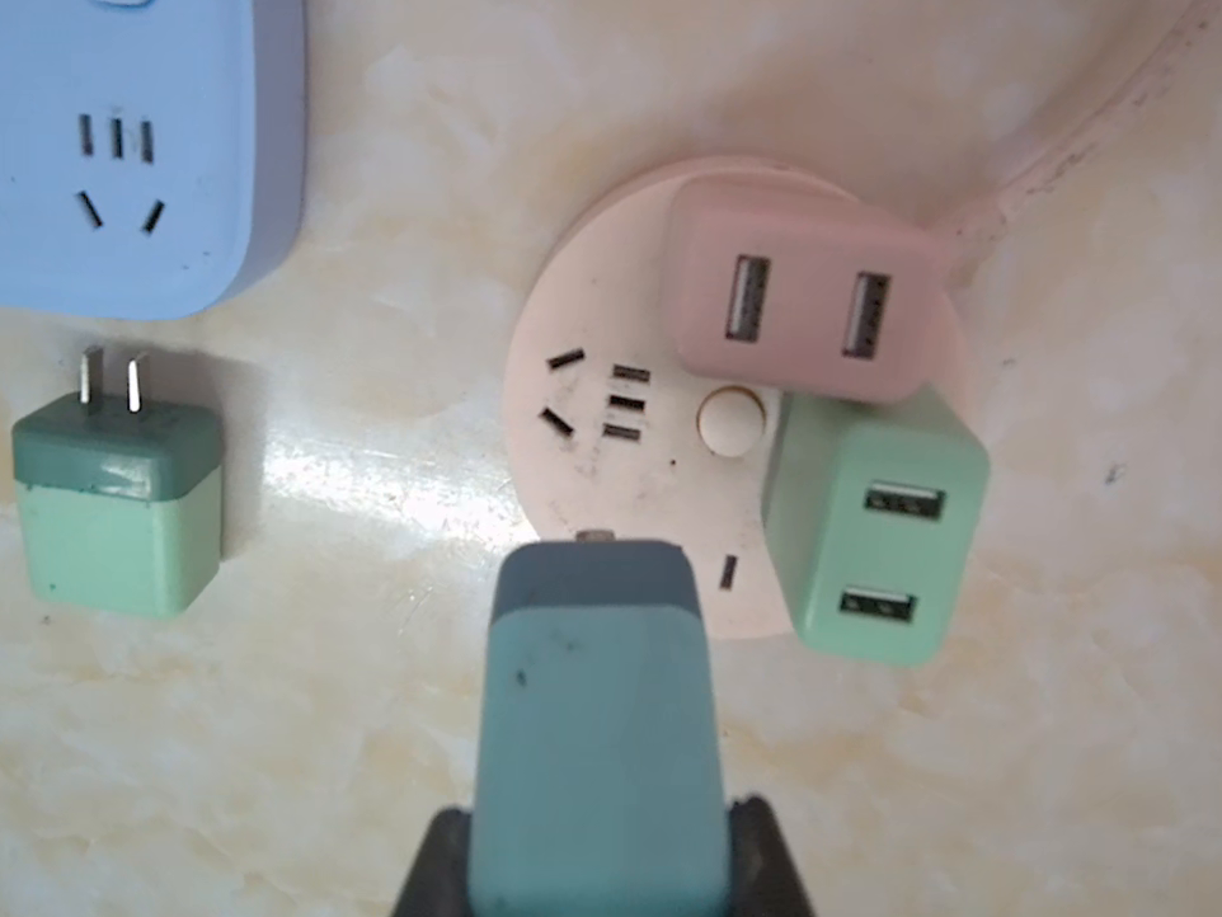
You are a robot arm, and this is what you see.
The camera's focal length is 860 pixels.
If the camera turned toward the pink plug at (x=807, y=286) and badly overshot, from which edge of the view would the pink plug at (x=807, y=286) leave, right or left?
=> left
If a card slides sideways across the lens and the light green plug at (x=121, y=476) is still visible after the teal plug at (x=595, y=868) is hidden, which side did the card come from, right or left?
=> right
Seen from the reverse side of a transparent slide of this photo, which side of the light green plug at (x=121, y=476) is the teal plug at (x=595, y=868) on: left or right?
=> left
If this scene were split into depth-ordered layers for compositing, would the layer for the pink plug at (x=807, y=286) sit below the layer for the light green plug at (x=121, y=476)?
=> no
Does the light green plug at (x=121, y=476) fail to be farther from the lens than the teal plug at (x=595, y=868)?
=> no
